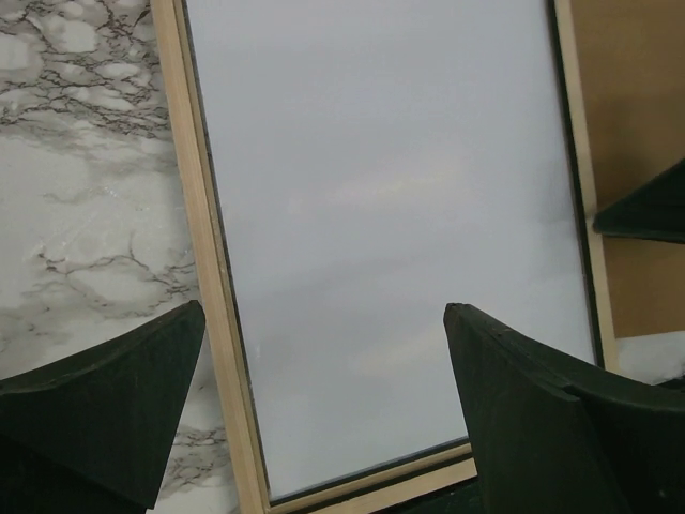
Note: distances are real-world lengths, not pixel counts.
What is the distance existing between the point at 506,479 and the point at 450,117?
311 mm

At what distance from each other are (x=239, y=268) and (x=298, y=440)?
0.136 meters

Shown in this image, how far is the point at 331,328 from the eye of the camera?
321 millimetres

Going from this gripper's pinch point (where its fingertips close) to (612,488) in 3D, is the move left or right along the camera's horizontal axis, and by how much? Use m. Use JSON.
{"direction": "right", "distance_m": 0.048}

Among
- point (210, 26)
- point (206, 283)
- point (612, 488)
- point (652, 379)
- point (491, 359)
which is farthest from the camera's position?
point (652, 379)

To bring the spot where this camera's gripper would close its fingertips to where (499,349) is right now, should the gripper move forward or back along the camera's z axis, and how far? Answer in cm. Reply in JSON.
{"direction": "back", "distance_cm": 4.6}

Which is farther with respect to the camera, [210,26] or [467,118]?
[467,118]

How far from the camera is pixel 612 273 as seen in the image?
1.307ft

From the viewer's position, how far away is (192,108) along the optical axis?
0.927ft

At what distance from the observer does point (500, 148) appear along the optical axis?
36.5 centimetres

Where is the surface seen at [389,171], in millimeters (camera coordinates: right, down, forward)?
(35, -72, 336)

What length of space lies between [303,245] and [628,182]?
0.328 m

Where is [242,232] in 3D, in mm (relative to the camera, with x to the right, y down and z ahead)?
(-74, -21, 303)

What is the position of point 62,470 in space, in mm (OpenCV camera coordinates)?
(-50, 37, 73)

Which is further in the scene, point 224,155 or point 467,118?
point 467,118

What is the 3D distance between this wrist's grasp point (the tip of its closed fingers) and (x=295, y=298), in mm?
167

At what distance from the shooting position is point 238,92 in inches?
11.92

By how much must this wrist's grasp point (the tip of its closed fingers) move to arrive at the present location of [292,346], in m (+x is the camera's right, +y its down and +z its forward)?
(-0.033, 0.044, 0.163)

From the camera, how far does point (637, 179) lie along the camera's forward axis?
0.408m

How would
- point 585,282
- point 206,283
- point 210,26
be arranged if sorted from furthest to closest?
point 585,282, point 210,26, point 206,283

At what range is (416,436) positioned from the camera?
0.340 metres

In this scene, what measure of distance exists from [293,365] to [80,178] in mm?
194

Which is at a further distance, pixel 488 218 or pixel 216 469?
pixel 488 218

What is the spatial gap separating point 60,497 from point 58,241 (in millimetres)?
246

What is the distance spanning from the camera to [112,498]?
3.52 inches

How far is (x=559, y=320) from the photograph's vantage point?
1.251 feet

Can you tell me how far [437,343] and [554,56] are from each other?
11.24 inches
